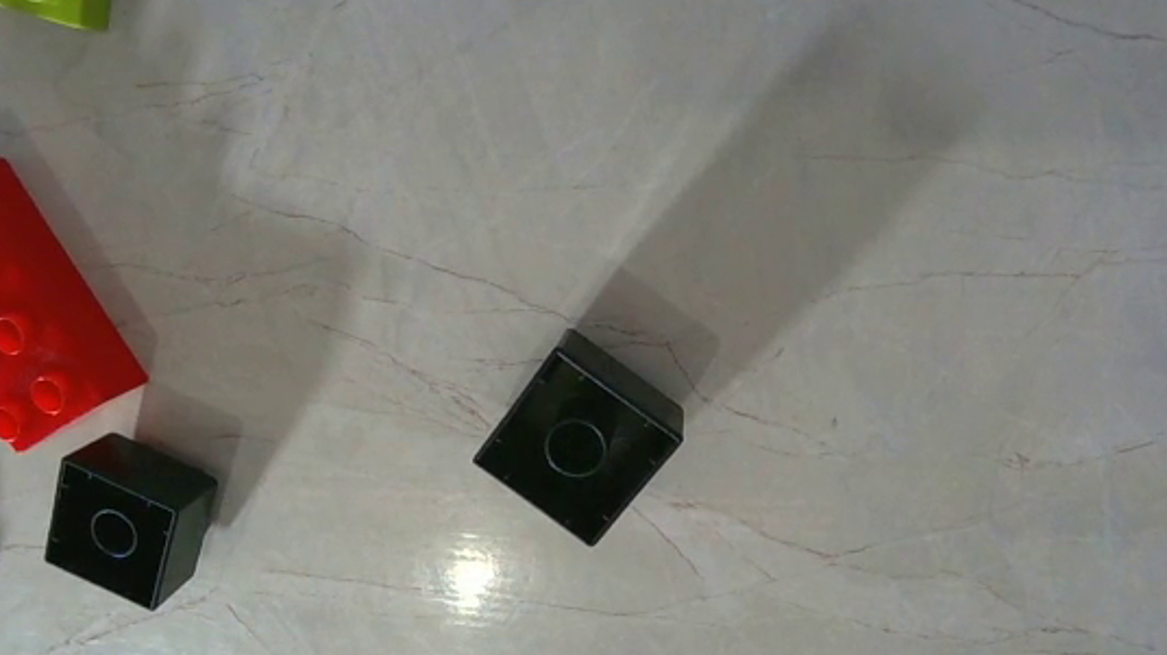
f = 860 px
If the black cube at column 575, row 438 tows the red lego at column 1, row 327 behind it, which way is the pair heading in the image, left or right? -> right
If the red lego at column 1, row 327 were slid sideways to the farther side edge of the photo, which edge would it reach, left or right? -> right
